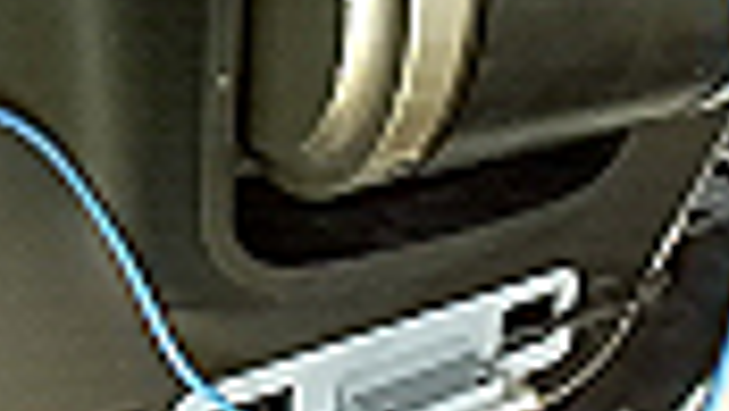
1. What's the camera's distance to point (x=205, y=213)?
Estimated at 227 millimeters.
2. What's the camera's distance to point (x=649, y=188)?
Estimated at 412 millimeters.
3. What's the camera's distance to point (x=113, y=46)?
Estimated at 214 millimeters.
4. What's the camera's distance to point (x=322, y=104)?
Estimated at 189 millimeters.
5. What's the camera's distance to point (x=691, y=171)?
Estimated at 431 millimeters.
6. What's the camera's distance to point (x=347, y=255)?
Estimated at 274 millimeters.
